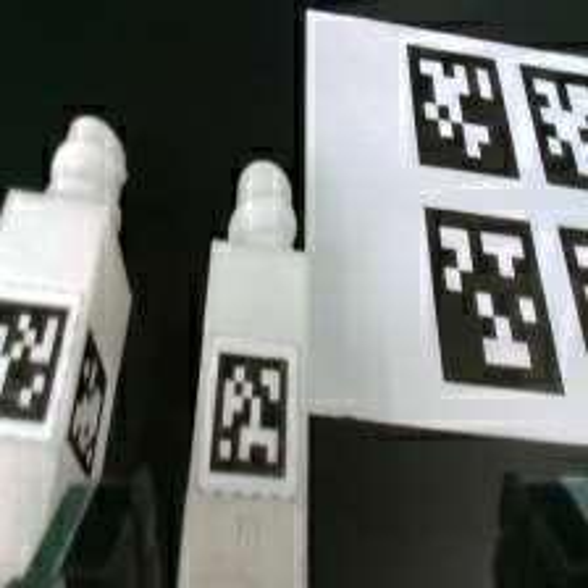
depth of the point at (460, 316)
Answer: 16.5 centimetres.
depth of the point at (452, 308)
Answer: 16.6 centimetres.
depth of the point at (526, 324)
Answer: 16.7 centimetres.
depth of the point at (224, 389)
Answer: 11.2 centimetres.
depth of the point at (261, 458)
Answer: 10.7 centimetres.
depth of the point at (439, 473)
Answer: 14.3 centimetres.
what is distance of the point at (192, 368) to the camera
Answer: 14.6 centimetres.
